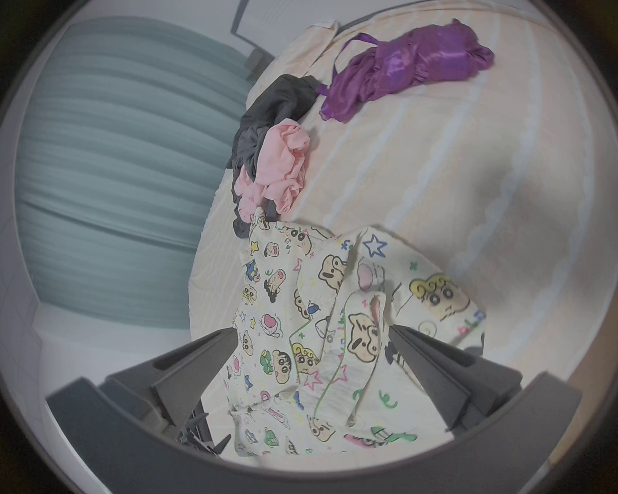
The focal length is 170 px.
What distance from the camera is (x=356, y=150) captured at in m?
0.214

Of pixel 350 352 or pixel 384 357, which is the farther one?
pixel 350 352

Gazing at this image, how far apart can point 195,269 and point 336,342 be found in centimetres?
130.4

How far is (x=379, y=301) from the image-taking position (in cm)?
13.1

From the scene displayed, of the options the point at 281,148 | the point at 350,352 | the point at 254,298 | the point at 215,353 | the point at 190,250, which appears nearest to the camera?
the point at 215,353

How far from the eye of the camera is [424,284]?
123mm

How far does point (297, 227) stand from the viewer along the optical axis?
0.232 metres

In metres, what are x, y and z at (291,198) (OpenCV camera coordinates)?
(-0.030, -0.086, 0.290)

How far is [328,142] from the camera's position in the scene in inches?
10.43

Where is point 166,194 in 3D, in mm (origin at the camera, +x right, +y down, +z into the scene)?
(-1207, -444, 1114)

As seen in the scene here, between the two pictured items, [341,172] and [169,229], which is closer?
[341,172]

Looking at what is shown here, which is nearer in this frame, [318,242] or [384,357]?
[384,357]

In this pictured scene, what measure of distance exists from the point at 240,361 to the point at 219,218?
660 mm

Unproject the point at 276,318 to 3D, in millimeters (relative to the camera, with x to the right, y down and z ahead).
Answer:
(-52, 119, 262)

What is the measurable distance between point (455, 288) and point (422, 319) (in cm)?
3.8

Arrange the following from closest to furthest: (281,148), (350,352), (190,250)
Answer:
(350,352)
(281,148)
(190,250)

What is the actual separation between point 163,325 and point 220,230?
2.299 m

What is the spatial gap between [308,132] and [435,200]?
0.305 metres

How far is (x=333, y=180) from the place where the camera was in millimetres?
237

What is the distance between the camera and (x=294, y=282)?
23.7 centimetres

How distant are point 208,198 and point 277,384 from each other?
1.531m

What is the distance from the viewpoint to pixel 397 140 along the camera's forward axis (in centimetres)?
16.8

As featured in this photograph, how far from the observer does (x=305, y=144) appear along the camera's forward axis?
0.275 metres
